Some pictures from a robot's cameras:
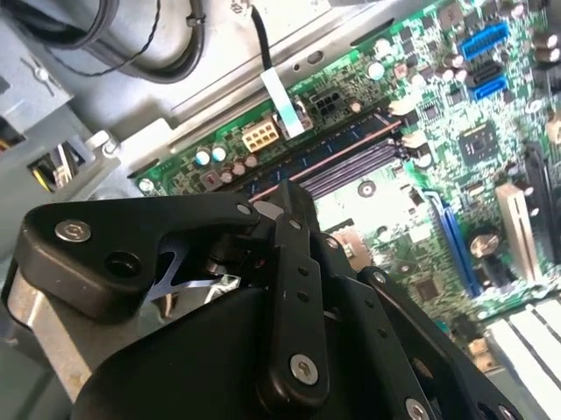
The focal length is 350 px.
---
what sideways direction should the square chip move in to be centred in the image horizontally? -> left
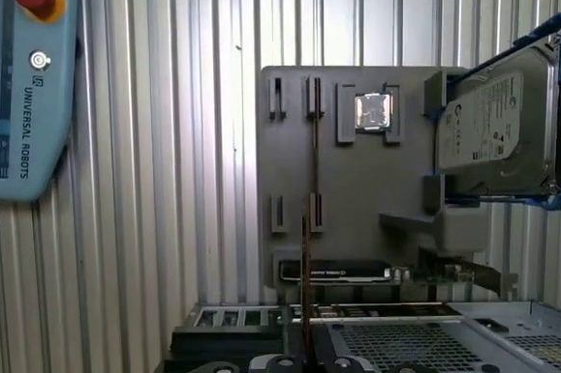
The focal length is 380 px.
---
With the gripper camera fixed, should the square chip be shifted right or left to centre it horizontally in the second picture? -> left
